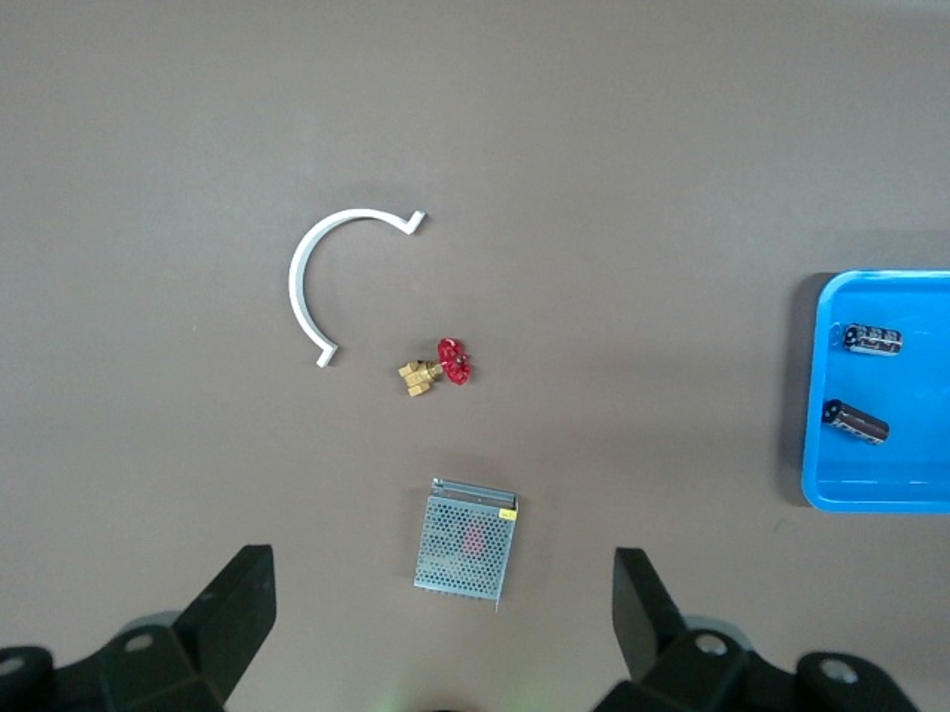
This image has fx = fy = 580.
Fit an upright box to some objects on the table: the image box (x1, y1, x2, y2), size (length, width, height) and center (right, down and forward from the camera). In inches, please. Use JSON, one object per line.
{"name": "brass valve", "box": [398, 337, 471, 396], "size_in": [2.9, 1.9, 1.7], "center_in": [-1.7, 0.5, 24.6]}
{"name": "white curved plastic part", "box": [288, 209, 426, 368], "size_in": [7.6, 3.8, 0.9], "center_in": [-5.8, -3.7, 24.6]}
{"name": "metal power supply", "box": [414, 479, 518, 610], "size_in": [4.9, 3.9, 1.4], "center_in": [-0.4, 8.2, 25.7]}

